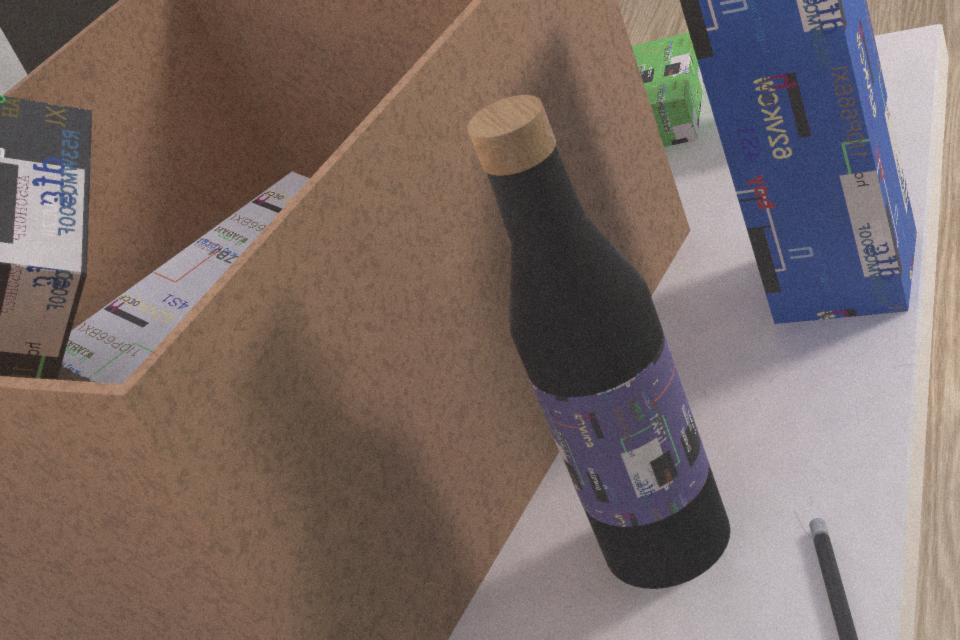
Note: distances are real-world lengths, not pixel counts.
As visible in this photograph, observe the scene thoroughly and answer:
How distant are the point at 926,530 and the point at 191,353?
1.134 m

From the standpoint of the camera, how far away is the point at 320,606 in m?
0.595

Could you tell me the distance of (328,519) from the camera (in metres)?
0.598

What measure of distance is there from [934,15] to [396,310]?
1950 millimetres

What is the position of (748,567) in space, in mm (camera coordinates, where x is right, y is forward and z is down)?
(119, 643, 110)

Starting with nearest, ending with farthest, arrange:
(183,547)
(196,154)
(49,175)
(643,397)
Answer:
(183,547), (643,397), (49,175), (196,154)

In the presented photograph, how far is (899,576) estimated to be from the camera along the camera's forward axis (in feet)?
2.003

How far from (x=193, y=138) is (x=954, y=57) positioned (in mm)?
1607

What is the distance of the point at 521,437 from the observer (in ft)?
2.367

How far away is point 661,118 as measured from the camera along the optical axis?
956 mm

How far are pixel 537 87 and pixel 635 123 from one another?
0.106 metres

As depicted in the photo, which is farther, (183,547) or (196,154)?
(196,154)

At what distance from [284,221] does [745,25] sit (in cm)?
24.3

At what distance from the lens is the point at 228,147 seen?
0.964 meters

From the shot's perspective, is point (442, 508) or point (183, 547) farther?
point (442, 508)

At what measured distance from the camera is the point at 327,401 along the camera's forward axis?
596 mm

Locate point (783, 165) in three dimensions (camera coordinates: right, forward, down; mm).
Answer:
(149, 712, -76)

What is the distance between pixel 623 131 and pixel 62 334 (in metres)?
0.327

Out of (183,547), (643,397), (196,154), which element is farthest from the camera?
(196,154)

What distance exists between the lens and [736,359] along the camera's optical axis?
2.504 ft

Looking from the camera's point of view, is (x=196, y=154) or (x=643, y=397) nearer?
(x=643, y=397)

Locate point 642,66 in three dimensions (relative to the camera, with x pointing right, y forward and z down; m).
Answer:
(0.112, 1.001, -0.175)

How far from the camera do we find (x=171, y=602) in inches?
23.36
